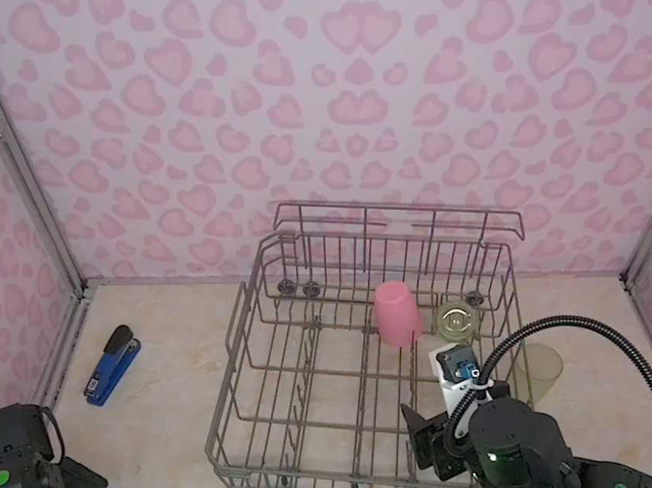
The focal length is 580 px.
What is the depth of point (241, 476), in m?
0.812
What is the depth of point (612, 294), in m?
1.218
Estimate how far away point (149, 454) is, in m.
0.986
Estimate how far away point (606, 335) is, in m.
0.526
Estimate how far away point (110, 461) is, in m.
0.974
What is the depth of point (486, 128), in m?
1.017
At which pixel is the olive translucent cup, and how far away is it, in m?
(544, 361), 0.984 m
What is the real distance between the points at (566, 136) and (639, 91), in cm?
12.5
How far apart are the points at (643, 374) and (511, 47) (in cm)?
62.3
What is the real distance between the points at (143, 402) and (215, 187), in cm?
41.9
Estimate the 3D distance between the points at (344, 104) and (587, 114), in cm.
41.3
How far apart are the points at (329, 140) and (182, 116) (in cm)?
25.4
